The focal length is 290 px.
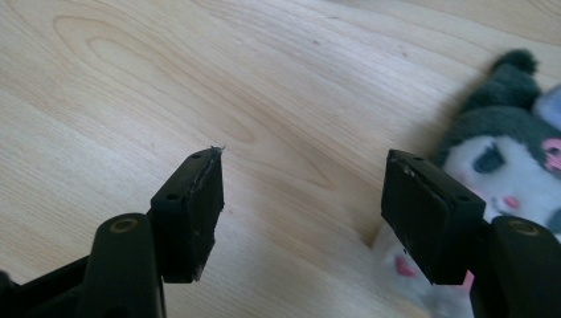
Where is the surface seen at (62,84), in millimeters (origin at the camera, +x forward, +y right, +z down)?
(155, -118, -40)

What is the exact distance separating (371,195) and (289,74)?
78 mm

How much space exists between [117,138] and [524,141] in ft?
0.624

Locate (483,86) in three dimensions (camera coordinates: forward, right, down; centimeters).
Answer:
(13.8, 9.9, -3.5)

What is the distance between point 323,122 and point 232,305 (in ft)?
0.367

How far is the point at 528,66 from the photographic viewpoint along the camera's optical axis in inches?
5.42

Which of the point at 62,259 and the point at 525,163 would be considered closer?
the point at 525,163

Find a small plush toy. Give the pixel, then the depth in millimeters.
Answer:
(508, 159), 113 millimeters

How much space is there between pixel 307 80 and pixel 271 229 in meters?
0.082

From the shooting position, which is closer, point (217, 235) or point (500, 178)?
point (500, 178)

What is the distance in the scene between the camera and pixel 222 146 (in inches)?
6.10

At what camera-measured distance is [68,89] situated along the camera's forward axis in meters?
0.155

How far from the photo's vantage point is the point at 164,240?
6.9cm

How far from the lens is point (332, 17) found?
0.151 meters

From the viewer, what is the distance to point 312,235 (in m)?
0.156

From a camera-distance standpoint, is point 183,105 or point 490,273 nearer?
point 490,273

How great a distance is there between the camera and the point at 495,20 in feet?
0.491

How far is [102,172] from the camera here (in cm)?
15.6
